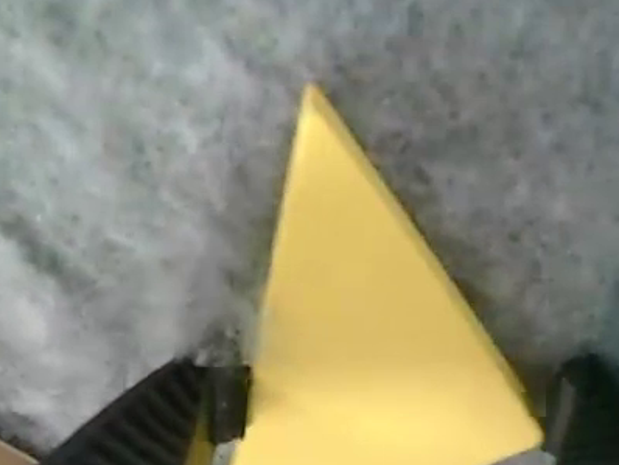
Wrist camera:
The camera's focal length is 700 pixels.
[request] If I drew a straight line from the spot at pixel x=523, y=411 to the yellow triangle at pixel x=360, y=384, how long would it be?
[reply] Roughly 1.0 inches
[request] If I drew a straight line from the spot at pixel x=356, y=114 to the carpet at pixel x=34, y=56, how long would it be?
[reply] Roughly 1.6 inches
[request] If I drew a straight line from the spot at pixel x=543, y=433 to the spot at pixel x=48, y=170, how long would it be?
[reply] Roughly 3.3 inches
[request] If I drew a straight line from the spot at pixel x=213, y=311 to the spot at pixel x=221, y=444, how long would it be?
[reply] Roughly 1.1 inches
